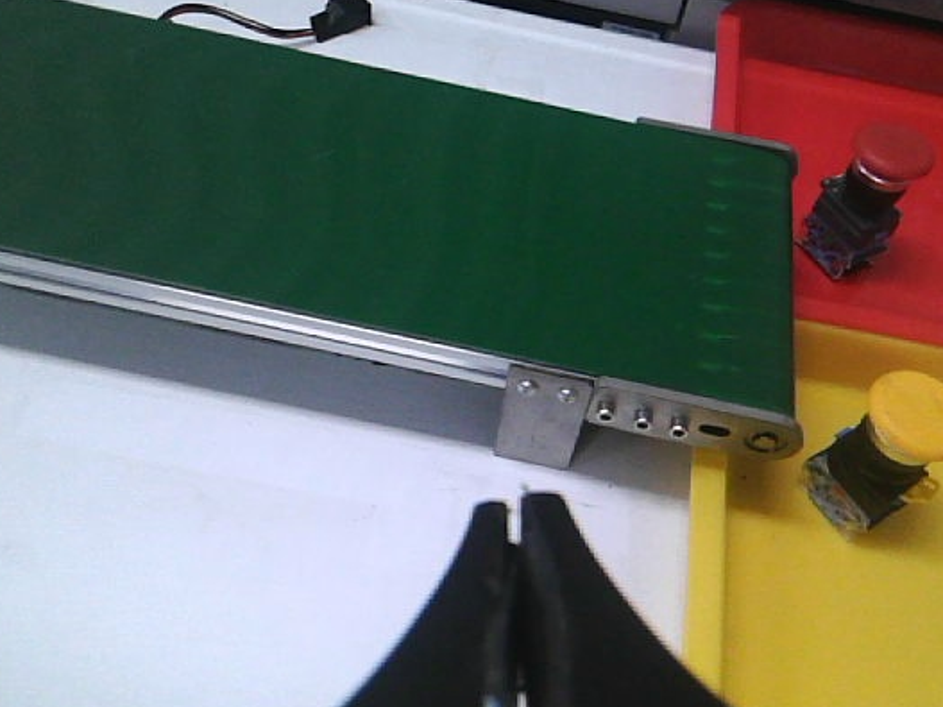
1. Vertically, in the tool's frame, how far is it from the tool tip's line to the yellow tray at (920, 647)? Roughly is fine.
down by 17 centimetres
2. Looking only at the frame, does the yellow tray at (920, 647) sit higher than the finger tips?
no
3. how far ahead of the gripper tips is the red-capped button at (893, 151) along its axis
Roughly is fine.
32 centimetres
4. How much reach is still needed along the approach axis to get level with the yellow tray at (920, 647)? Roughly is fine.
19 centimetres
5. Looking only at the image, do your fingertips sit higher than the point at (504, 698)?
yes
